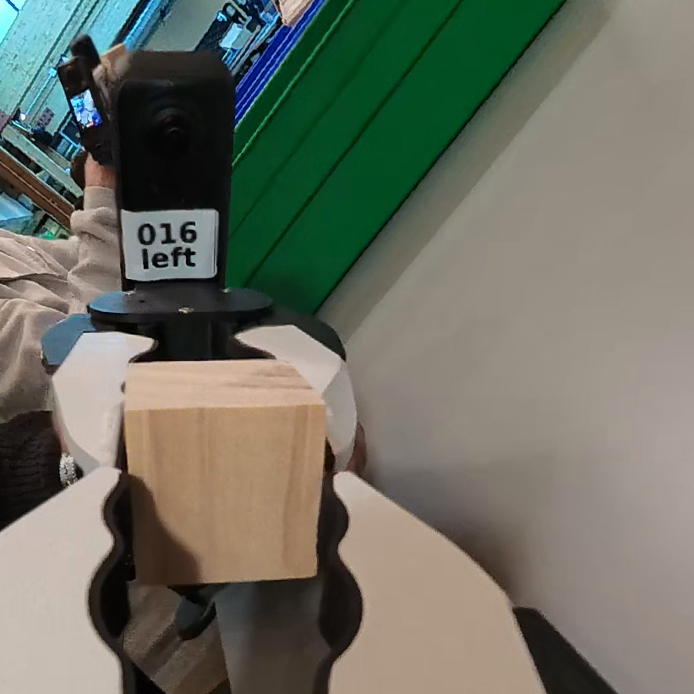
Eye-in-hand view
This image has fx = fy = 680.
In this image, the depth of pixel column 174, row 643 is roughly 1896 millimeters.
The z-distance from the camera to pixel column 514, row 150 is 407 millimeters.
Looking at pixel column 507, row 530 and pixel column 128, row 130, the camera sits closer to pixel column 507, row 530.
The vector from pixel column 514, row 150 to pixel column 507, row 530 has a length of 252 millimeters.
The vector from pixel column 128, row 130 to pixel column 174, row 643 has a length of 1974 millimeters.
